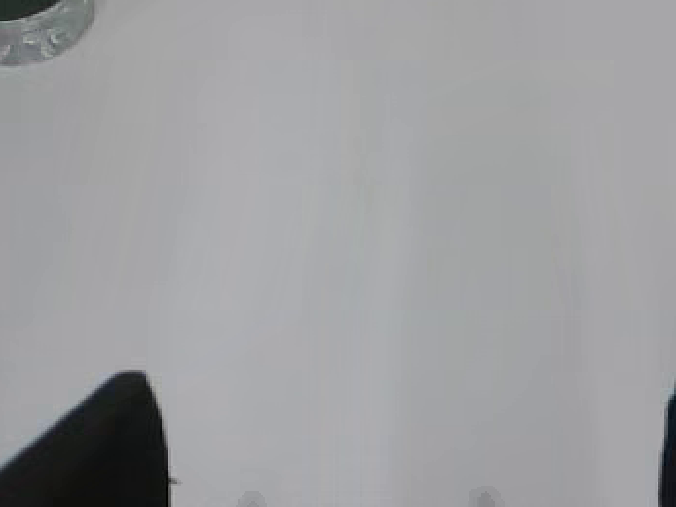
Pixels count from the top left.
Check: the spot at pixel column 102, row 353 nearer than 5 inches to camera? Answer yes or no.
No.
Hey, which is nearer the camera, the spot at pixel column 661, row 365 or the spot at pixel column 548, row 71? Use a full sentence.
Out of the spot at pixel column 661, row 365 and the spot at pixel column 548, row 71, closest to the camera is the spot at pixel column 661, row 365.
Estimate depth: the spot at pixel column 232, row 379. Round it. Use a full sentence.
The spot at pixel column 232, row 379 has a depth from the camera of 12 inches.
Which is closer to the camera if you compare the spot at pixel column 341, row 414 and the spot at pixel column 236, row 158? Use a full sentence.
Between the spot at pixel column 341, row 414 and the spot at pixel column 236, row 158, the one more in the foreground is the spot at pixel column 341, row 414.
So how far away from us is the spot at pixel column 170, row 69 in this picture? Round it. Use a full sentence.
The estimated depth of the spot at pixel column 170, row 69 from the camera is 15 inches.
